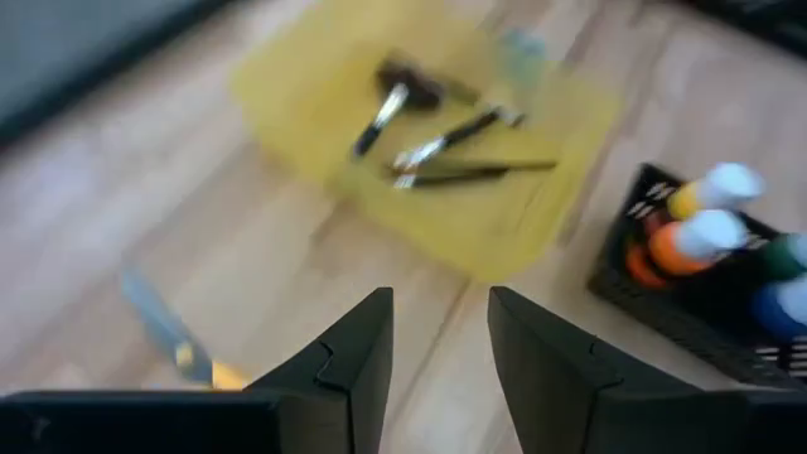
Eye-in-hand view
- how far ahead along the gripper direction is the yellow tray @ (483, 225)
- The yellow tray is 0.222 meters ahead.
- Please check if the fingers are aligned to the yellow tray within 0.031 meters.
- nope
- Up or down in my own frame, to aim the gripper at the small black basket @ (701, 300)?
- Shift down.
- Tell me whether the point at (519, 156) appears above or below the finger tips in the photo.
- In the photo, the point at (519, 156) is above the finger tips.
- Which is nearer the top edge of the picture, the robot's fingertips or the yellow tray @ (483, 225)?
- The yellow tray @ (483, 225) is closer to the top edge than the robot's fingertips.
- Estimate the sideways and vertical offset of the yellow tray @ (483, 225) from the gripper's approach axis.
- Move the gripper 0.052 meters to the right and 0.055 meters down.
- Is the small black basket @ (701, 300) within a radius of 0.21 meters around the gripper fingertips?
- nope
